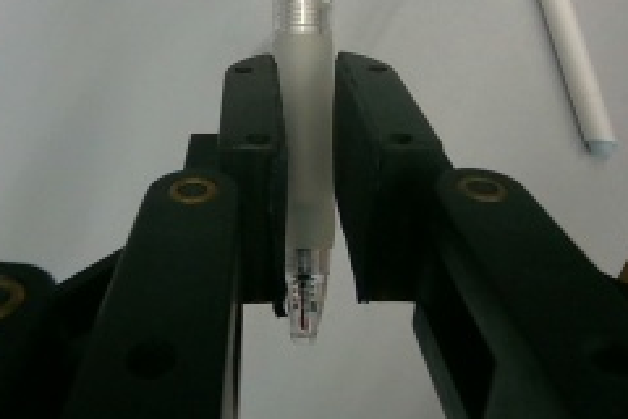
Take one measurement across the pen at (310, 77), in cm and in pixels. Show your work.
True size ≈ 1.1 cm
Opposite edges: (277, 79), (332, 76)
Apparent size = √((332 - 277)² + (79 - 76)²) = 55 px
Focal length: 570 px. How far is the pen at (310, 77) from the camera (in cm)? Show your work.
Depth = focal length · true size / apparent size = 570 · 1.1 / 55 = 11.4 cm
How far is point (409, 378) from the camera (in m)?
0.27
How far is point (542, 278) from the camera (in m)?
0.06
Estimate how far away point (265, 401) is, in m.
0.26
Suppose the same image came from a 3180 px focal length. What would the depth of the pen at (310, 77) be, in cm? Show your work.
Depth = focal length · true size / apparent size = 3180 · 1.1 / 55 = 63.6 cm
